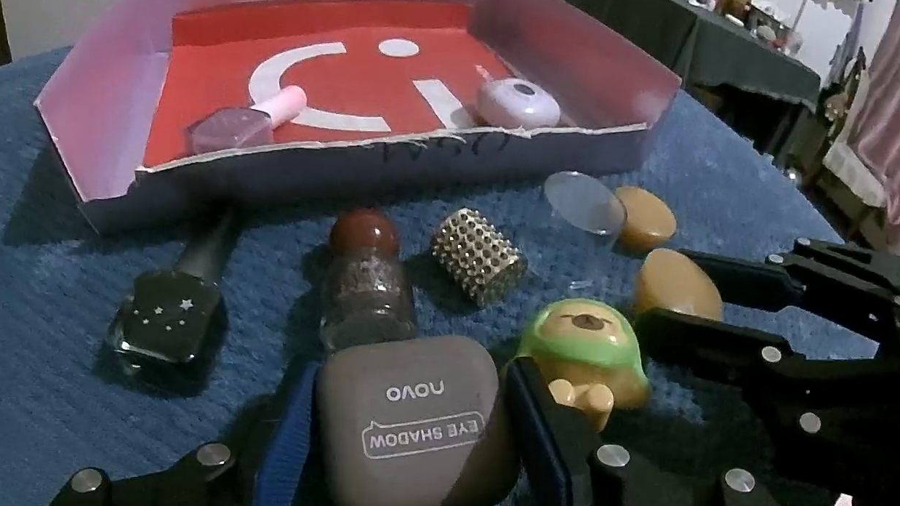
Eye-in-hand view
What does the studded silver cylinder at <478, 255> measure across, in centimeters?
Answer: 2.5cm
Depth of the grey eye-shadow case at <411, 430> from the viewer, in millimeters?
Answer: 100mm
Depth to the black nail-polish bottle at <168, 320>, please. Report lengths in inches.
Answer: 4.8in
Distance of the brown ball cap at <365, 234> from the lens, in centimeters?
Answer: 15.4cm
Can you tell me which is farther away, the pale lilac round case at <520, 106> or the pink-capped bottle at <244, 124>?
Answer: the pale lilac round case
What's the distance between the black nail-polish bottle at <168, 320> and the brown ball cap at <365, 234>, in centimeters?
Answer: 7.2cm
